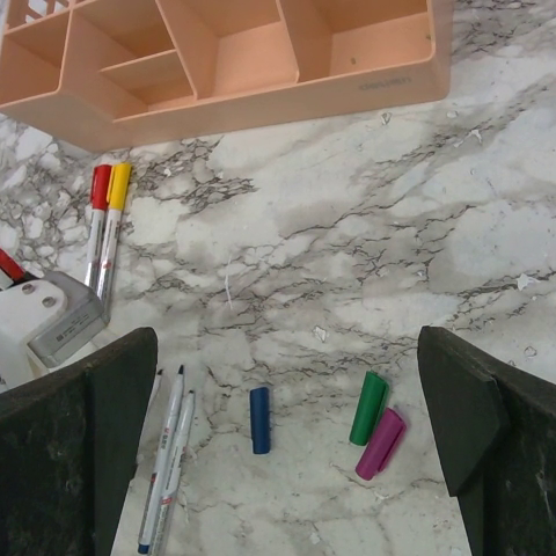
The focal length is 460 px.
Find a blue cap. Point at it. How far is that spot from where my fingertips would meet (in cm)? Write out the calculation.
Where the fingertips would meet: pixel (286, 336), depth ≈ 14.9 cm
Blue cap: pixel (261, 419), depth ≈ 29.1 cm
Ahead = object depth − fingertip depth = 29.1 − 14.9 = 14.2 cm
Right of the fingertips ≈ -2.3 cm
Down from the fingertips ≈ 7.1 cm
Distance = √(ahead² + right² + down²) = √(14.2² + (-2.3)² + 7.1²) = 16.0 cm
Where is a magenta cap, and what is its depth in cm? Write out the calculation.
Pixel: (381, 443)
Edges: (364, 480), (399, 413)
Size in the image = √((399 − 364)² + (480 − 413)²) = 76 px
True size ≈ 4.3 cm
Depth = focal length × true size / size in the image = 460 × 4.3 / 76 = 26.0 cm
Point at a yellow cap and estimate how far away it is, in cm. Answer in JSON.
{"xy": [118, 183], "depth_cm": 38.3}
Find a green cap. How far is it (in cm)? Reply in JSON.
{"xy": [370, 407], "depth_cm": 26.0}
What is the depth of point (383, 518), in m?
0.257
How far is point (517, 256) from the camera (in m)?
0.246
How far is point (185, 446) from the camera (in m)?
0.325
